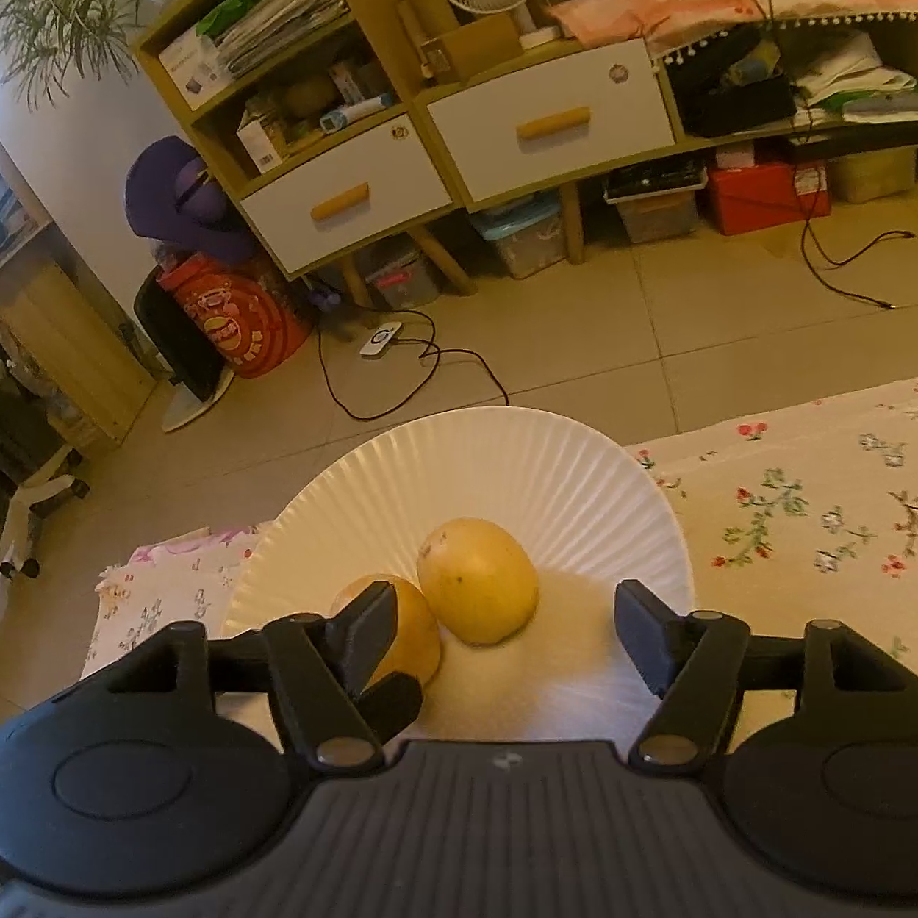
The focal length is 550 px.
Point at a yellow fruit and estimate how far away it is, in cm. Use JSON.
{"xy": [479, 581], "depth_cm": 19.8}
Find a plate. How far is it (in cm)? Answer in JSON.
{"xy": [589, 517], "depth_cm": 21.5}
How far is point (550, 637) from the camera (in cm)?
20.7
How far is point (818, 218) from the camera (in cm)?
80.9
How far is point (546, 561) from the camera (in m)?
0.224
